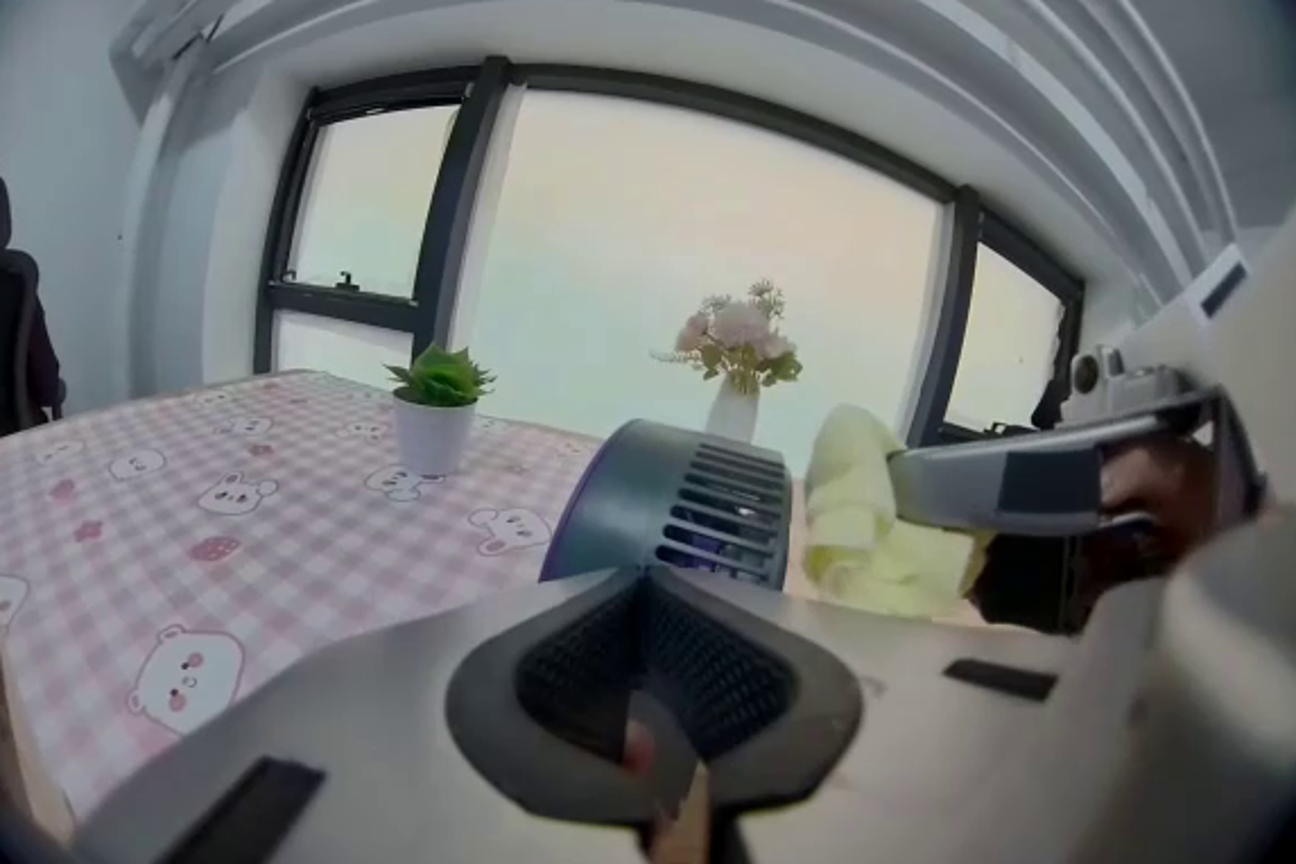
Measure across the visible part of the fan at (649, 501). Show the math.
Actual size ≈ 8.3 cm
Endpoints: (571, 499), (788, 507)
Size in pixels = sqrt((788 - 571)^2 + (507 - 499)^2) = 217 px
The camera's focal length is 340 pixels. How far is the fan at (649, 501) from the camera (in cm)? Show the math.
Depth = focal length * actual size / size in pixels = 340 * 8.3 / 217 = 13.0 cm
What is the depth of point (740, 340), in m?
0.407
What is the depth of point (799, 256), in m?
0.971
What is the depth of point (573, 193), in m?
0.960
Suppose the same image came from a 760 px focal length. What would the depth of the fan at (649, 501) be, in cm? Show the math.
Depth = focal length * actual size / size in pixels = 760 * 8.3 / 217 = 29.1 cm
